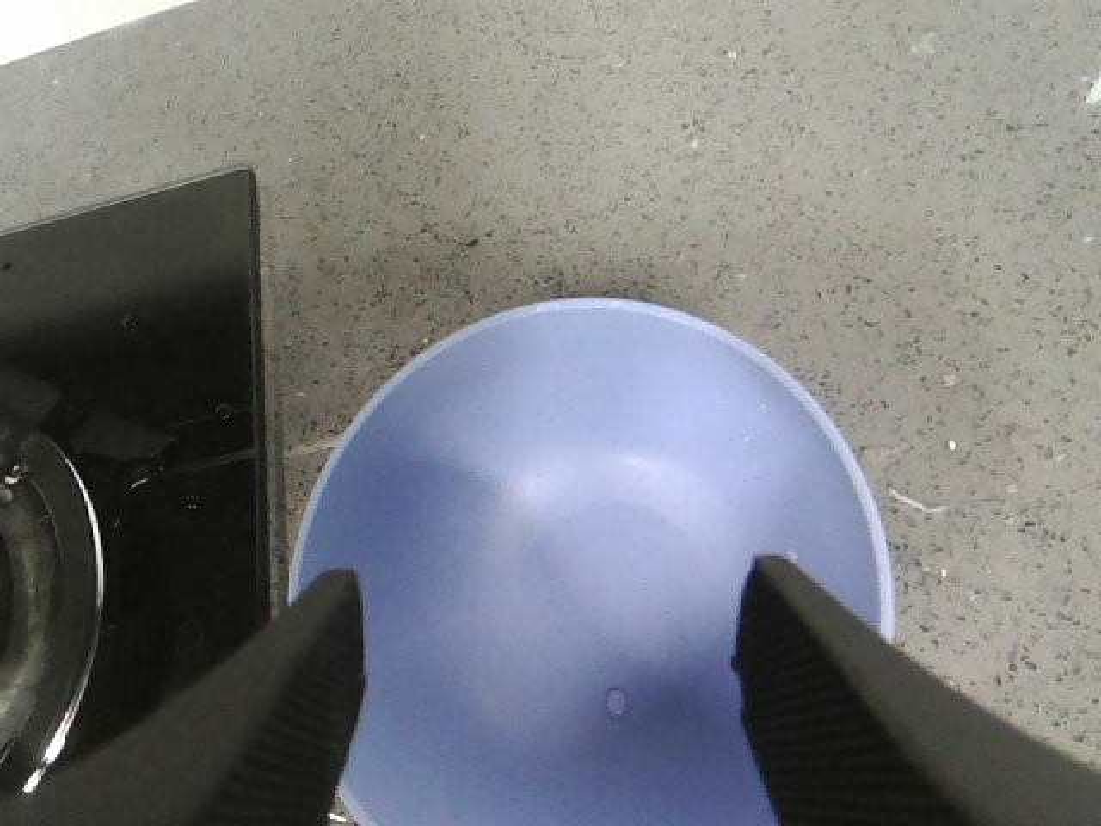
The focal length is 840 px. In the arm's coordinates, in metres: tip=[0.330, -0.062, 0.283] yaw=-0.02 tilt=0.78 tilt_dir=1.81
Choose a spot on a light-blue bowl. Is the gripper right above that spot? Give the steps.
Light-blue bowl: pixel (553, 503)
Where the gripper would land: (687, 681)
Error right in the image: about -0.040 m
Error up in the image: about 0.058 m
Image right, in the arm's axes = (cos(yaw), sin(yaw)) = (cos(-0.02), sin(-0.02)) = (1.000, -0.020)
Image up, in the arm's axes = (-sin(yaw), cos(yaw)) = (0.020, 1.000)
Move = error right * image right + error up * image up = -0.040 * (1.000, -0.020) + 0.058 * (0.020, 1.000) = (-0.039, 0.059) m
Goal = tip + move = (0.330, -0.062) + (-0.039, 0.059) = (0.291, -0.003) m
Distance to move = sqrt((-0.039)^2 + 0.059^2) = 0.071 m
Lined up (within 0.02 m)? 0.071 >= 0.02, so no
